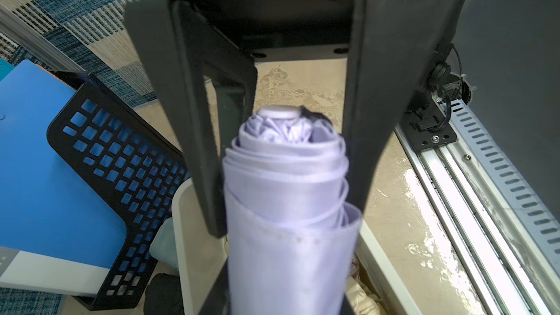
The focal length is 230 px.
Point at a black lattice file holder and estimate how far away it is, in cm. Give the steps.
Pixel: (130, 164)
Edge pixels: (105, 86), (142, 291)
Size in the image = √((142 - 105)² + (291 - 86)²) = 208 px
Real size ≈ 33.6 cm
Depth = focal length × real size / size in the image = 230 × 33.6 / 208 = 37.2 cm
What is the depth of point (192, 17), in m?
0.072
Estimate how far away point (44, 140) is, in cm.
31.3
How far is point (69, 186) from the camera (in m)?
0.336
